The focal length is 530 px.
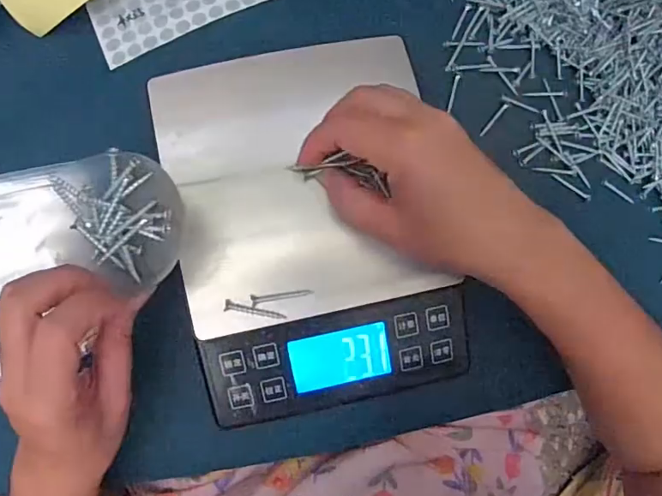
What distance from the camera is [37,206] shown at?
306mm

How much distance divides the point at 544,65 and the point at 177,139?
10.60 inches

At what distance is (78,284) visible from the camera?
0.683 feet

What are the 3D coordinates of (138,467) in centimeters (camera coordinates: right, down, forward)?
(-12.3, 14.0, 30.2)

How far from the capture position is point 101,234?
24.1 cm

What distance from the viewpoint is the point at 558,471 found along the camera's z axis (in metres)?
0.840

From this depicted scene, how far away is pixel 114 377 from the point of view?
228 mm

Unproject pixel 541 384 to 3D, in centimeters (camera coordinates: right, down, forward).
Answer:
(14.9, 9.2, 33.9)

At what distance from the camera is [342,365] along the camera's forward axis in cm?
31.2

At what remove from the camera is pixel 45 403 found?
18.5 cm

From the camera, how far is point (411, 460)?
1.141 ft

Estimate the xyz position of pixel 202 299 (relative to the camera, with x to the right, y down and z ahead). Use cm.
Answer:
(-7.1, 2.8, 28.5)

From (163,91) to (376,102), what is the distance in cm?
12.9

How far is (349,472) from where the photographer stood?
1.110 feet
